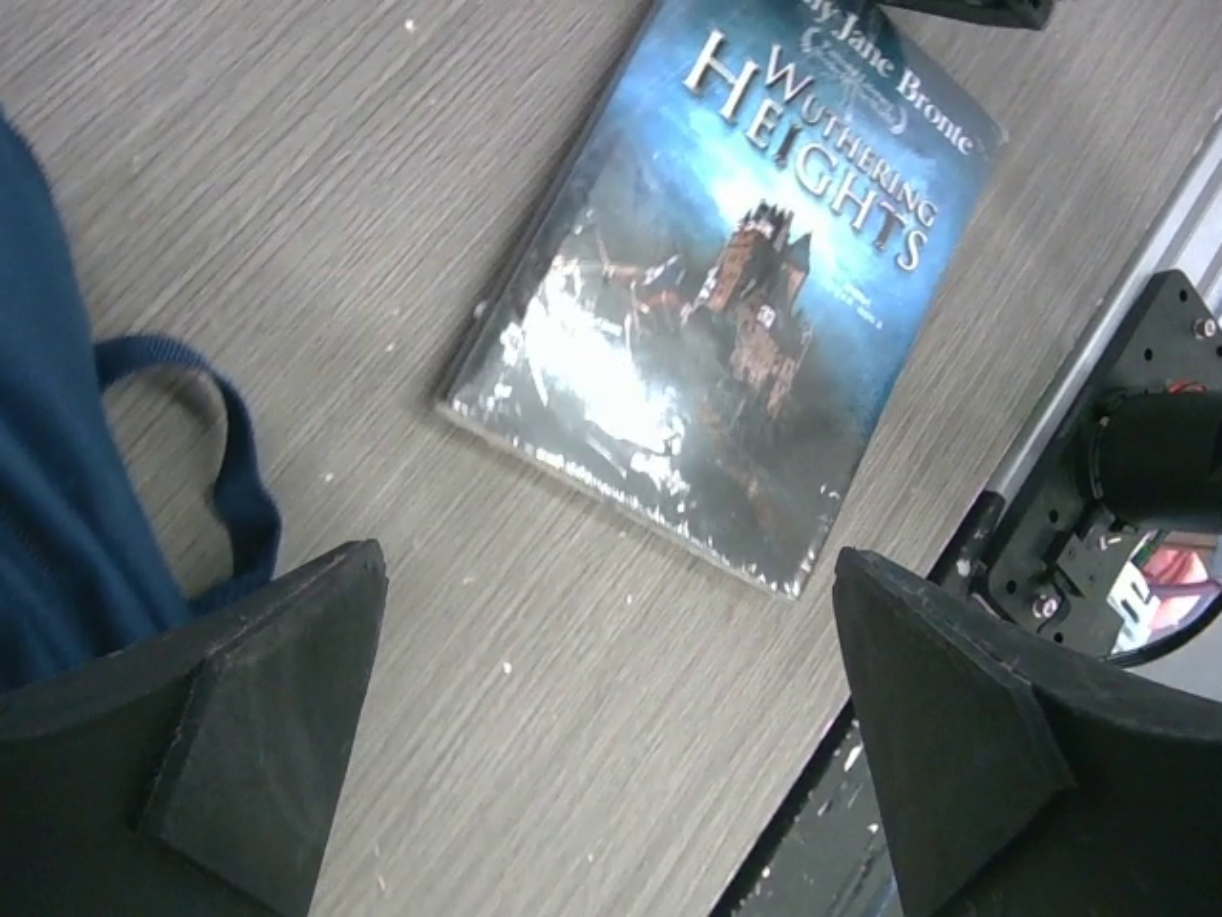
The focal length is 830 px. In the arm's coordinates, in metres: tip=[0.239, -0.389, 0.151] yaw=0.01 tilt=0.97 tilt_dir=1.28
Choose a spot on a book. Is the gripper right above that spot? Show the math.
Book: at (726, 306)
Where the gripper would land: (448, 530)
Error right in the image ≈ 0.096 m
Error up in the image ≈ 0.079 m
Image right, in the arm's axes = (cos(yaw), sin(yaw)) = (cos(0.01), sin(0.01)) = (1.000, 0.010)
Image up, in the arm's axes = (-sin(yaw), cos(yaw)) = (-0.010, 1.000)
Move = error right × image right + error up × image up = 0.096 × (1.000, 0.010) + 0.079 × (-0.010, 1.000) = (0.095, 0.080) m
New position = tip + move = (0.239, -0.389) + (0.095, 0.080) = (0.334, -0.309) m
Length of the move = √(0.095² + 0.080²) = 0.124 m
Lined up (within 0.02 m)? 0.124 ≥ 0.02, so no
